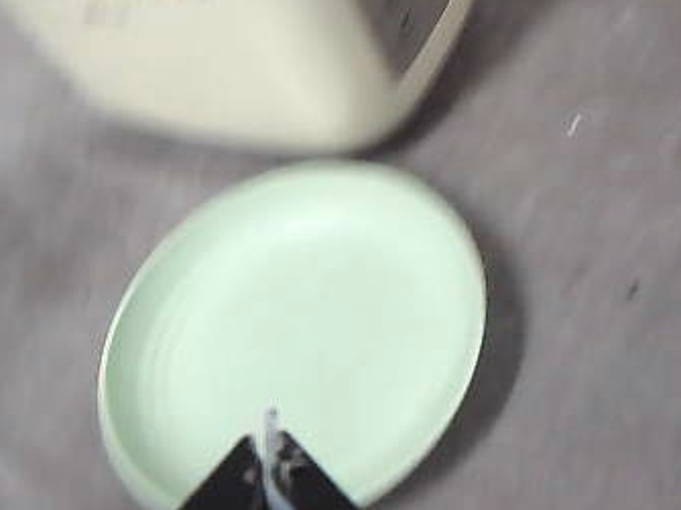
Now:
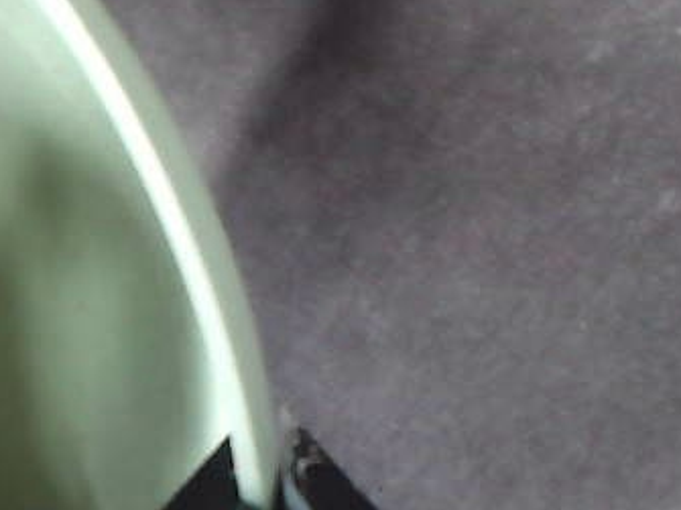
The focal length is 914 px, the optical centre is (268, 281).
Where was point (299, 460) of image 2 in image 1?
on the gripper
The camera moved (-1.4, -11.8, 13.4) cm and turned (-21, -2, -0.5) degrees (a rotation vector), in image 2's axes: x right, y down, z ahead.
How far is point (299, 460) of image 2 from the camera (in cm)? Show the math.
In image 1: it moves with the camera, so can't triangulate
Depth by eye: about 12.1 cm
